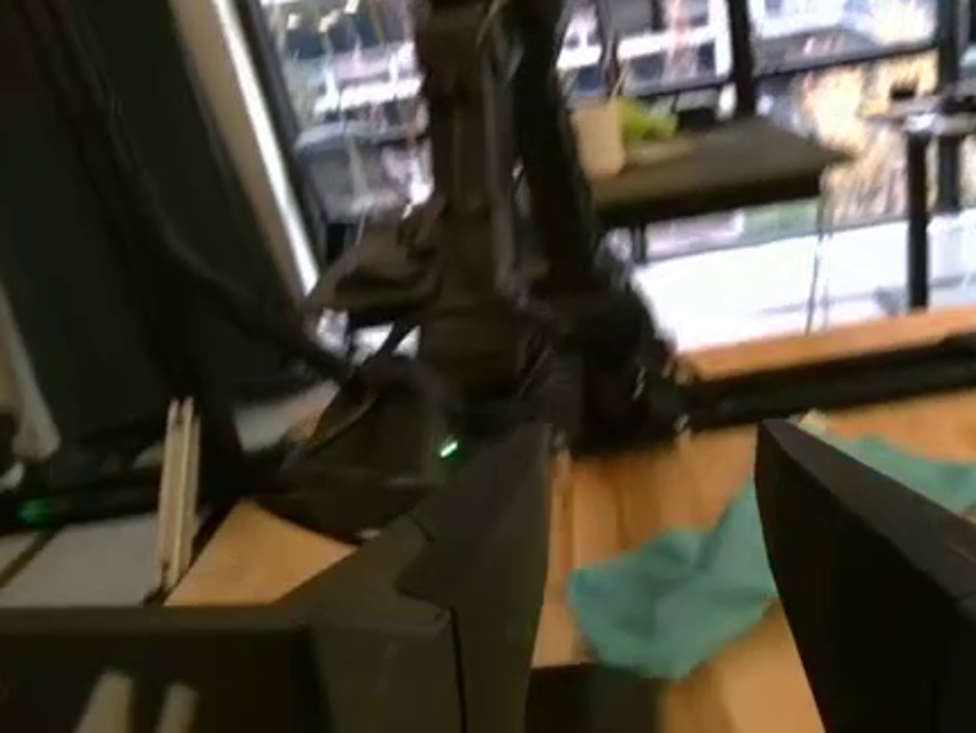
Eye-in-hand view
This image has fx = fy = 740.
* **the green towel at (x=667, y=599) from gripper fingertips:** 38.1 cm
